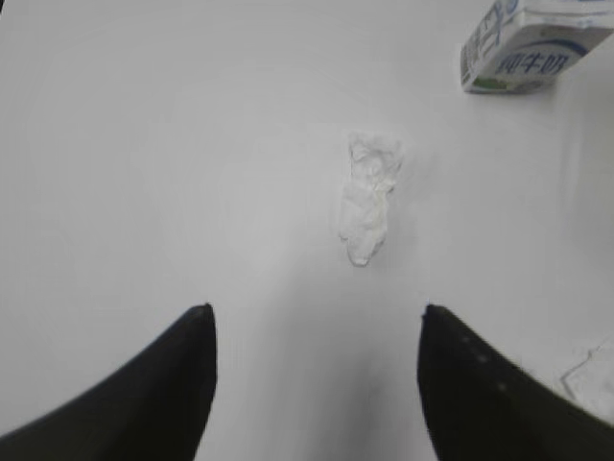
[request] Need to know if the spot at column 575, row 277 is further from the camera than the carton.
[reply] Yes
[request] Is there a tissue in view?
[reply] Yes
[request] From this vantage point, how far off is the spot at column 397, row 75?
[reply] Approx. 38.1 cm
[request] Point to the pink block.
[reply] This photo doesn't show any pink block.
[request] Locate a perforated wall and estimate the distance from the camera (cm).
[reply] I don't see any perforated wall in this image.
